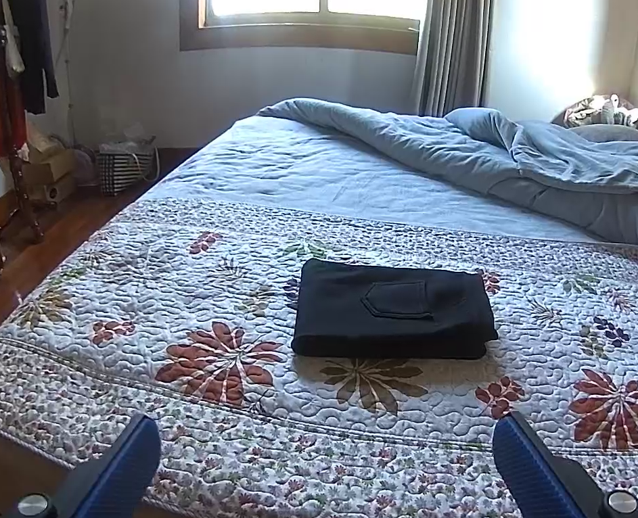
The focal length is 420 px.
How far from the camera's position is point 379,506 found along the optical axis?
40.6 centimetres

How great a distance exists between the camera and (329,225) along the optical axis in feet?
3.37

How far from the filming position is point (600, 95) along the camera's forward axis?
192.8cm

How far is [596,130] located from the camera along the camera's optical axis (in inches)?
55.28

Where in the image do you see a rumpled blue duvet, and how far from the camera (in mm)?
(564, 160), 1159 mm

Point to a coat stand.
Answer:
[9,74]

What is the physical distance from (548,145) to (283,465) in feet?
4.39

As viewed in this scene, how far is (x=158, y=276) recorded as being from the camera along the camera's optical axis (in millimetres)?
765

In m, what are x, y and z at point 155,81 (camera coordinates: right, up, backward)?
(-1.014, 1.131, -2.286)

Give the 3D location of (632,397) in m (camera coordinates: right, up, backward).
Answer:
(0.532, -0.220, -0.520)

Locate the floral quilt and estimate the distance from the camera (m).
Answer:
(260, 445), 0.469 m

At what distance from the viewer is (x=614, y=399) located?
523mm

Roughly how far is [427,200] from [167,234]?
0.74 m

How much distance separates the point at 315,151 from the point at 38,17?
4.999 ft

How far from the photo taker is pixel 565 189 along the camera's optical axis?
3.557ft

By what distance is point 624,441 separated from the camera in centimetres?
45.8

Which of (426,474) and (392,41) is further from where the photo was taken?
(392,41)

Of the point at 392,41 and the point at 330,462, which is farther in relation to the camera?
the point at 392,41

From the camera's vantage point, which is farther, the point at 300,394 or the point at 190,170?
the point at 190,170

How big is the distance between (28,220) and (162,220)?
144.8 centimetres
